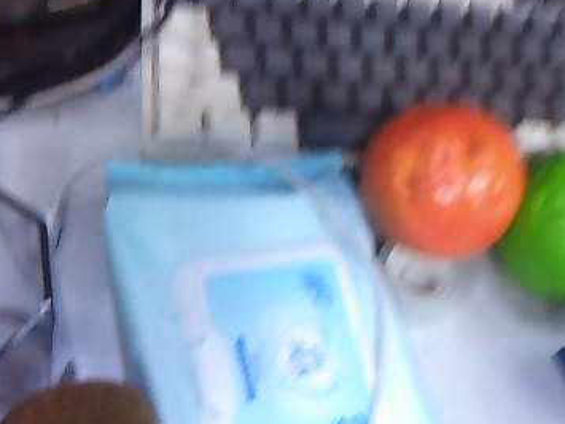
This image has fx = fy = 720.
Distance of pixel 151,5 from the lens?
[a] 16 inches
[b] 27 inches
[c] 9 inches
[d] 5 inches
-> [a]
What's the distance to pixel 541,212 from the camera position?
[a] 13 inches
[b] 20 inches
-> [a]
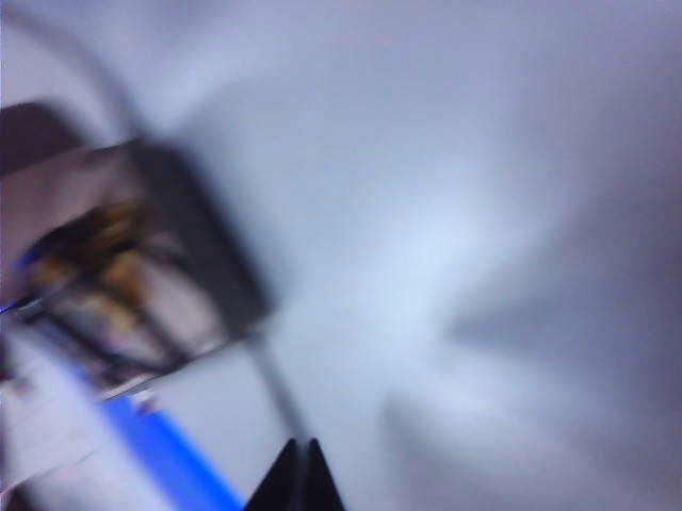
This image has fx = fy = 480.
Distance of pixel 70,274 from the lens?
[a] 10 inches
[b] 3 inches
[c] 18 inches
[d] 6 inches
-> [d]
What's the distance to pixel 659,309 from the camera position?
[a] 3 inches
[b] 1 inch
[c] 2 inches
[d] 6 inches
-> [a]
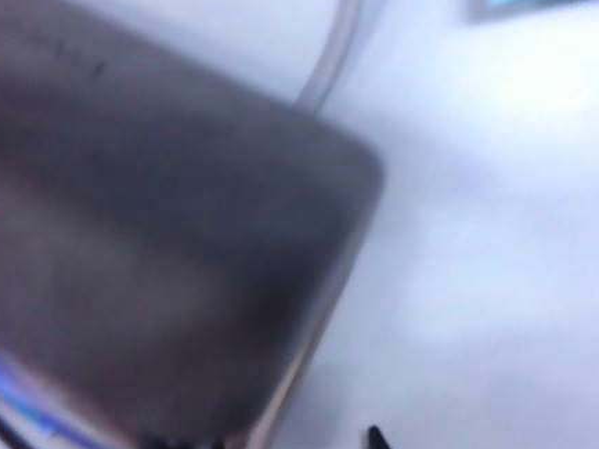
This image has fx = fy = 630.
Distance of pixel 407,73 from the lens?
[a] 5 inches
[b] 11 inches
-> [a]
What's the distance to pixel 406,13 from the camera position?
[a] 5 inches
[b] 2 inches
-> [a]
